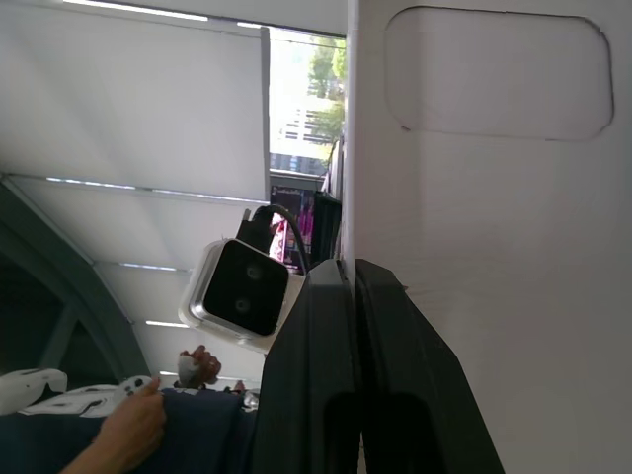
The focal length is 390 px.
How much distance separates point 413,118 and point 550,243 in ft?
0.19

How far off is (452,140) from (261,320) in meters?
0.13

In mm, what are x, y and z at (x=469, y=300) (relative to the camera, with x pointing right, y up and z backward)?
(46, -18, -112)

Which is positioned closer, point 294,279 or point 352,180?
point 352,180

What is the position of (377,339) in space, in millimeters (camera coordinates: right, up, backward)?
(12, -18, -67)

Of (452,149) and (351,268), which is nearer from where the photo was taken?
(351,268)

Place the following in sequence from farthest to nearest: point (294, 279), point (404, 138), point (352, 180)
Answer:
point (294, 279)
point (404, 138)
point (352, 180)

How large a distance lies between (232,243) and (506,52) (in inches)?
5.75

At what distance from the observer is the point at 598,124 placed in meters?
0.13

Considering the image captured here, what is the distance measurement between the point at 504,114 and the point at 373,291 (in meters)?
0.09

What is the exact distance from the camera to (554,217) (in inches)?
4.82

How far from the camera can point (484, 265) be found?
0.12 m

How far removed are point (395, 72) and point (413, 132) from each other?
2.1 cm

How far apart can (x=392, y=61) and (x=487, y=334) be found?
0.09 meters

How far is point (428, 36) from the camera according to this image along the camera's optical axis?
129mm

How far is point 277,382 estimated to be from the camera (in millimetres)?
63

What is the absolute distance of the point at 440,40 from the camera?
0.426 ft

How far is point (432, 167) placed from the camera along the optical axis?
0.12 metres

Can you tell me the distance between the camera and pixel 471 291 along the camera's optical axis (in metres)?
0.11

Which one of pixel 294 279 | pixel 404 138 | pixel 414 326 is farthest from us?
pixel 294 279

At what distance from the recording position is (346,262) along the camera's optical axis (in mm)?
91

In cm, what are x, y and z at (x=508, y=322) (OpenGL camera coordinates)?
(5.6, -2.5, -11.1)

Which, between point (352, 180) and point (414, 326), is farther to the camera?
point (352, 180)
